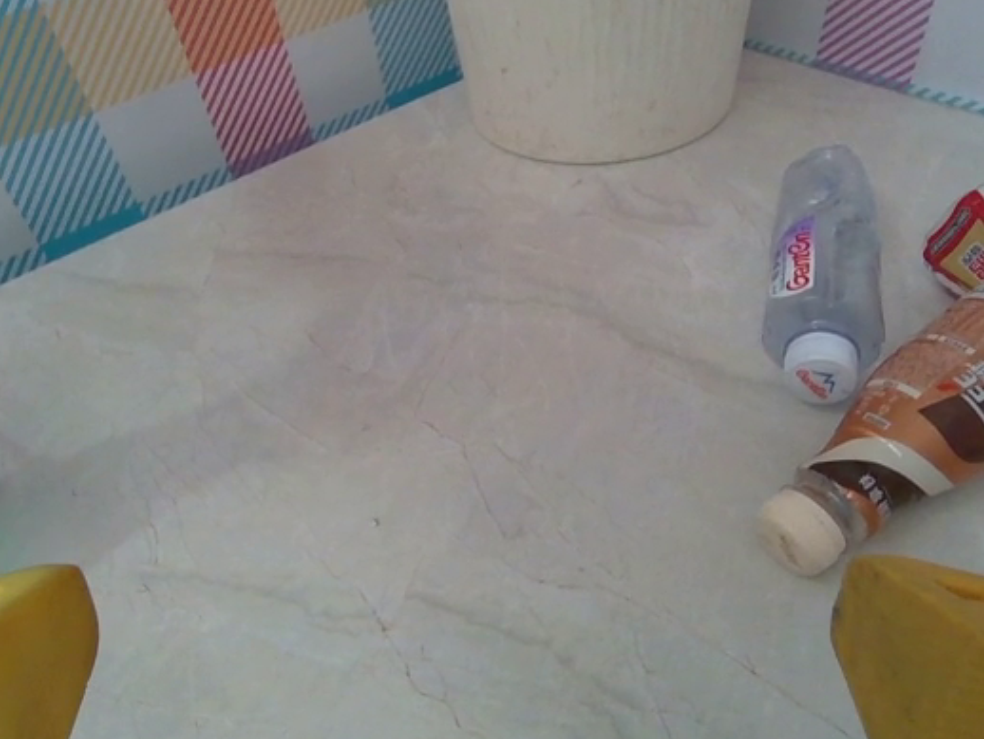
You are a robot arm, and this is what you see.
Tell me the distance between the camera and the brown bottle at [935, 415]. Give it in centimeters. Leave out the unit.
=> 30
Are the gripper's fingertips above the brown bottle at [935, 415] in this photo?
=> no
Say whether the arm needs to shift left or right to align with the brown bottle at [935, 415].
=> right
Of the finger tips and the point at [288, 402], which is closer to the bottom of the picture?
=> the finger tips
